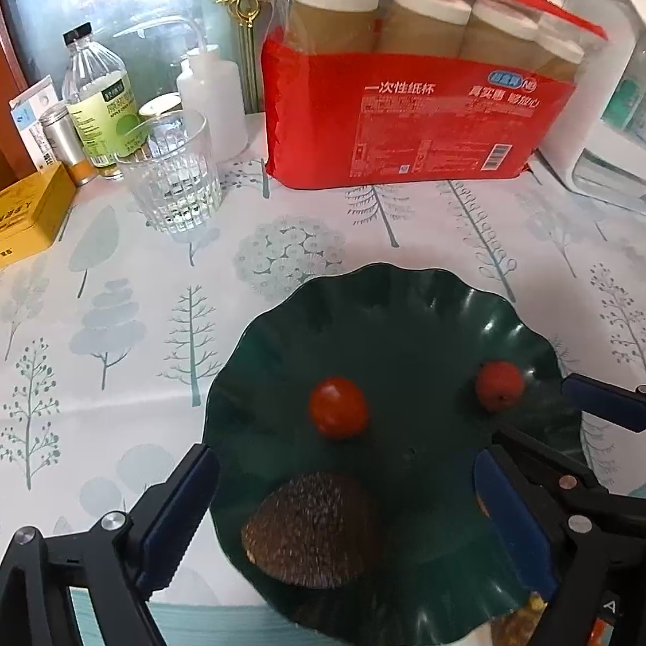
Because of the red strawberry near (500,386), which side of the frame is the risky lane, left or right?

right

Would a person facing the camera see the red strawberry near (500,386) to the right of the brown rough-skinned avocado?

no

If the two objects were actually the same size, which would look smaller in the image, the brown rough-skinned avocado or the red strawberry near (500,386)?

the red strawberry

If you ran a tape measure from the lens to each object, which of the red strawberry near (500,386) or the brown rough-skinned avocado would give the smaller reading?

the brown rough-skinned avocado

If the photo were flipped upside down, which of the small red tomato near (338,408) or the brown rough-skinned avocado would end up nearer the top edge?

the brown rough-skinned avocado

